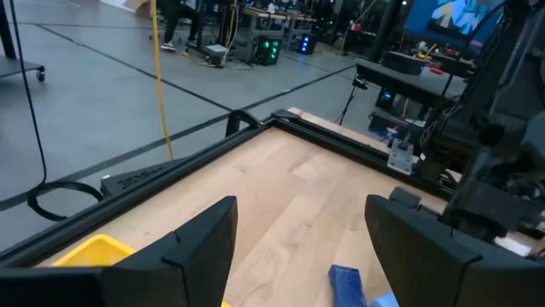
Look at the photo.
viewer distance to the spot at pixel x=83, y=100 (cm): 228.3
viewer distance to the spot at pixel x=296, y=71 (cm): 489.9
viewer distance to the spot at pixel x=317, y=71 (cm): 508.9
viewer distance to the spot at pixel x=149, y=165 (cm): 176.6
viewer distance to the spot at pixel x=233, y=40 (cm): 445.2
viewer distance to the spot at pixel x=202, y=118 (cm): 250.0
